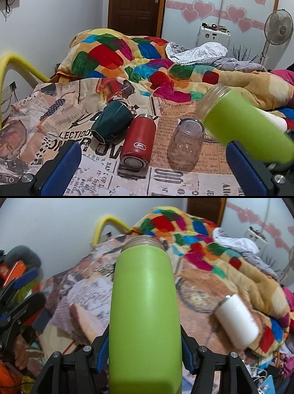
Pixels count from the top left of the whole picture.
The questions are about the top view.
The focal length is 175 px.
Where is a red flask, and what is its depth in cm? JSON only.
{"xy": [139, 142], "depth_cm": 32.3}
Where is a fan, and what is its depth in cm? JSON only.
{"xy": [278, 29], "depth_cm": 141.6}
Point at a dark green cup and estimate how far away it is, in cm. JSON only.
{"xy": [112, 121], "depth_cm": 36.6}
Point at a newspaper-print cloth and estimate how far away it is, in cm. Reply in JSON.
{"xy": [124, 193], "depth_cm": 28.2}
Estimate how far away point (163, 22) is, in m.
2.120
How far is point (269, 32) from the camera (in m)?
1.487
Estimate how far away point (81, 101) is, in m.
0.665
